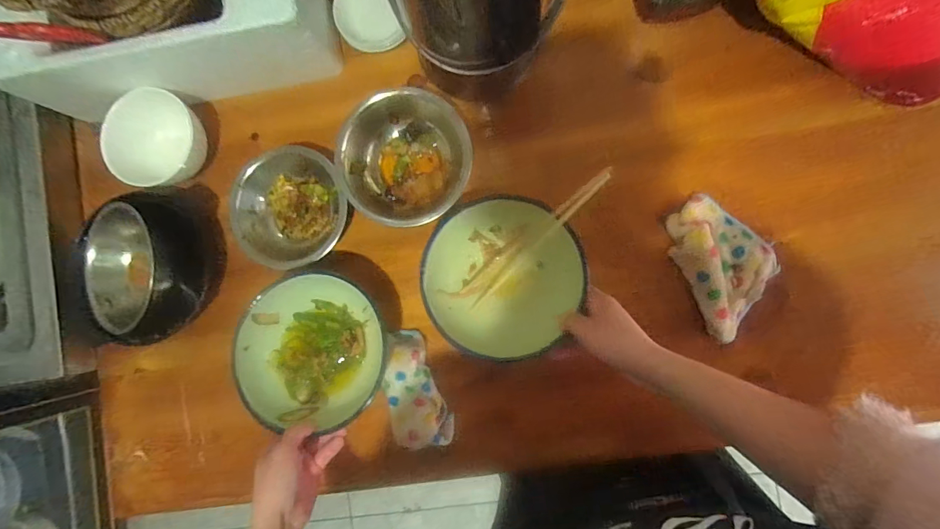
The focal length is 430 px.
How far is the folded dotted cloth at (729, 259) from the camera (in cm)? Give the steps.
Edge pixels: (665, 220), (762, 297)
True span ≈ 14.1 cm
Apparent span = √((762 - 665)² + (297 - 220)²) = 124 px
Depth = focal length × true span / apparent span = 430 × 14.1 / 124 = 48.9 cm
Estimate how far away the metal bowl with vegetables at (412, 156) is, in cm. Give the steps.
Edge pixels: (404, 86), (404, 227)
True span ≈ 16.6 cm
Apparent span = 227 - 86 = 141 px
Depth = focal length × true span / apparent span = 430 × 16.6 / 141 = 50.6 cm
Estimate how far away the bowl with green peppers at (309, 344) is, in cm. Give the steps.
Edge pixels: (317, 272), (317, 435)
True span ≈ 18.9 cm
Apparent span = 435 - 272 = 163 px
Depth = focal length × true span / apparent span = 430 × 18.9 / 163 = 49.9 cm
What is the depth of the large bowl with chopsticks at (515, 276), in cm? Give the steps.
Edge pixels: (508, 195), (508, 361)
True span ≈ 18.5 cm
Apparent span = 361 - 195 = 166 px
Depth = focal length × true span / apparent span = 430 × 18.5 / 166 = 47.9 cm
